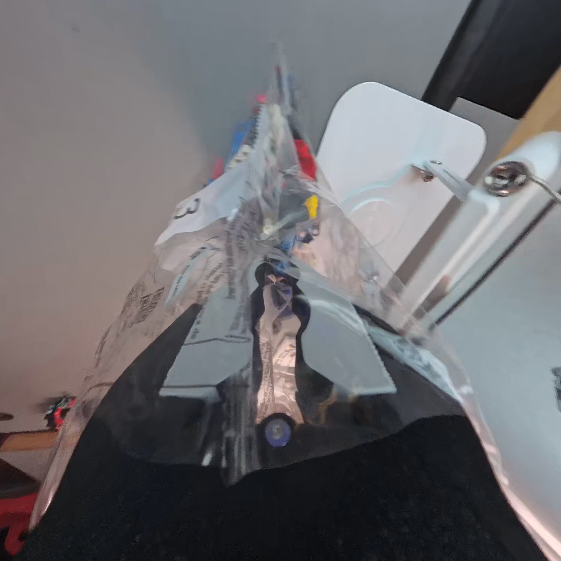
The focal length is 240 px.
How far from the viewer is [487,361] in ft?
0.327

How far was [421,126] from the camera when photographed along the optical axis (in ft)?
0.703

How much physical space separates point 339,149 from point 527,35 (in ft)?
0.525

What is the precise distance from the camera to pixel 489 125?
0.738ft

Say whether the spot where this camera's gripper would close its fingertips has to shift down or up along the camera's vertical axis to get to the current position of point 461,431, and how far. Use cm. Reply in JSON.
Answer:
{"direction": "down", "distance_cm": 5.0}

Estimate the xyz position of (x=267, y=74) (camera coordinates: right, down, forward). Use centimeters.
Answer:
(-1.0, -15.8, 18.1)

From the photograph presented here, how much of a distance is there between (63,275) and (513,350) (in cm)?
38.5

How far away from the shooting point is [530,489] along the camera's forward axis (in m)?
0.090

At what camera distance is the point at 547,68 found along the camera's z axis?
0.660 feet

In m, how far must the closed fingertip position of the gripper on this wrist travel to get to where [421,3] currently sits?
0.207

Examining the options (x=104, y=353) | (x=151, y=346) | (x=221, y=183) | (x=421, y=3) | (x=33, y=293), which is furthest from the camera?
(x=33, y=293)

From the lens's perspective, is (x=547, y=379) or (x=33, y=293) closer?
(x=547, y=379)

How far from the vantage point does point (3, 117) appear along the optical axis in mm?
176

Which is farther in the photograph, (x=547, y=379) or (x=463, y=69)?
(x=463, y=69)

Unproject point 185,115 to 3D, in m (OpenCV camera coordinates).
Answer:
(-0.077, -0.133, 0.190)

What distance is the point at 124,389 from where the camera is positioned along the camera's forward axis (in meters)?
0.064

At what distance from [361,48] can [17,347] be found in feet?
1.742

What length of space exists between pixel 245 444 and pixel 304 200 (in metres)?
0.189

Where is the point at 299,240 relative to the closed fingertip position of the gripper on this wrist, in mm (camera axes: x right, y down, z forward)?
(20, -29, 98)

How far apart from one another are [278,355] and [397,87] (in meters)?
0.381

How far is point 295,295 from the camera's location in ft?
0.349

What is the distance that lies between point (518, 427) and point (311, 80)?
0.245m

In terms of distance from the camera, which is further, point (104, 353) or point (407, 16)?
point (407, 16)

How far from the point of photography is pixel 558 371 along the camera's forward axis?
8.5cm

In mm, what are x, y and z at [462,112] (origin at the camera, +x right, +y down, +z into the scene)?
(166, -153, 215)

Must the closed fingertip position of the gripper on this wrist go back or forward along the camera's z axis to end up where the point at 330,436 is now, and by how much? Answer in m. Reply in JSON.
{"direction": "back", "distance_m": 0.101}

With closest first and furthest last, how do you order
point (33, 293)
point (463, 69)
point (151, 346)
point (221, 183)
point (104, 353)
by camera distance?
1. point (151, 346)
2. point (104, 353)
3. point (221, 183)
4. point (463, 69)
5. point (33, 293)
